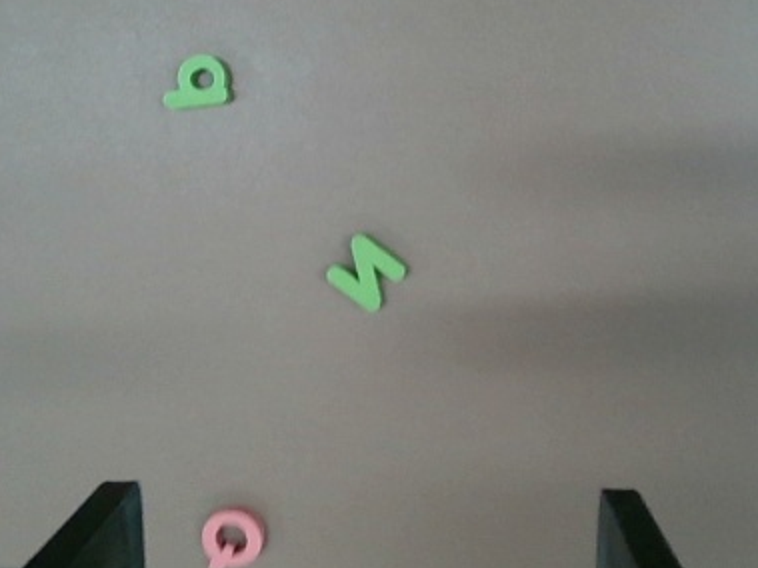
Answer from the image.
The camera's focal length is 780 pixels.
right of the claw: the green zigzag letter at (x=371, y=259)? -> nope
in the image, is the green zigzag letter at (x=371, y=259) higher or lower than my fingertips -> higher
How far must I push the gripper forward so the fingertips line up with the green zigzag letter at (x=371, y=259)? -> 23.2 centimetres
